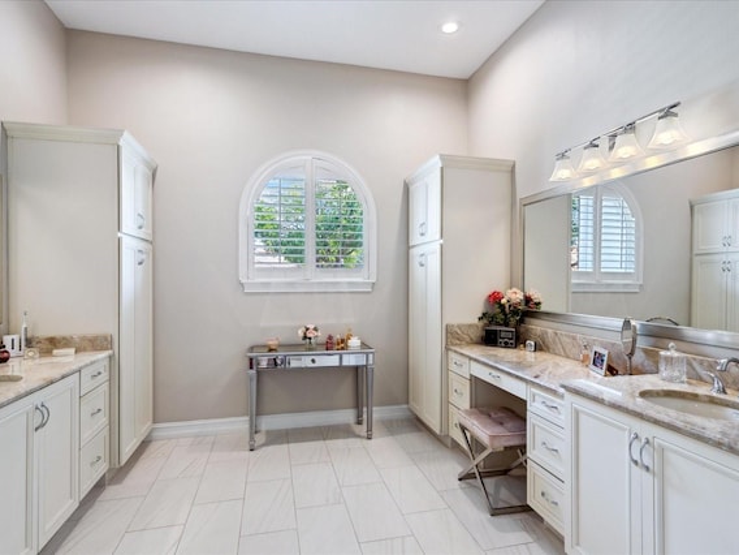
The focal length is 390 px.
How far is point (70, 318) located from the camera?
256cm

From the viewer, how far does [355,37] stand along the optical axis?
11.0 ft

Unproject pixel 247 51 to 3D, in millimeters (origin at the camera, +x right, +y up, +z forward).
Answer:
(-1100, 2037, 3539)

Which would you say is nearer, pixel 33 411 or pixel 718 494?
pixel 718 494

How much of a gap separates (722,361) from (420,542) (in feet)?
5.34

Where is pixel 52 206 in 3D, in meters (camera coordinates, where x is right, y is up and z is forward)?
(-2.06, 0.46, 2.53)

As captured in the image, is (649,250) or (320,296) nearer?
(649,250)

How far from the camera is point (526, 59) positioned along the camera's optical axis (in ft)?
10.3

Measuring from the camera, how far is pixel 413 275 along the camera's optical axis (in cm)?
376

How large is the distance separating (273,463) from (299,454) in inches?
9.0

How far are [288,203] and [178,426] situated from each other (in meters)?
2.18

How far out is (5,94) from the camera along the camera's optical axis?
249cm

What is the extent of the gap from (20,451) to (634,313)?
3.11 metres

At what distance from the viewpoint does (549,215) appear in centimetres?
290

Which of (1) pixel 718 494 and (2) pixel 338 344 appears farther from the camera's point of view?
(2) pixel 338 344

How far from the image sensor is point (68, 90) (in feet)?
10.5

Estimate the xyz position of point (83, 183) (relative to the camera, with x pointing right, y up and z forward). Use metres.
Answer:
(-1.87, 0.62, 2.55)

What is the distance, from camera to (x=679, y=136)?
6.41 ft

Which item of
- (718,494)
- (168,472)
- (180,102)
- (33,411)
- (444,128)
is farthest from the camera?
(444,128)

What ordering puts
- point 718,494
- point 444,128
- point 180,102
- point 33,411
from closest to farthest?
point 718,494 < point 33,411 < point 180,102 < point 444,128

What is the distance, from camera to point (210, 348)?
136 inches

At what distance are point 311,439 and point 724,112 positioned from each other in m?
3.39

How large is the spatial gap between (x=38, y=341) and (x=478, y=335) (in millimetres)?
3108
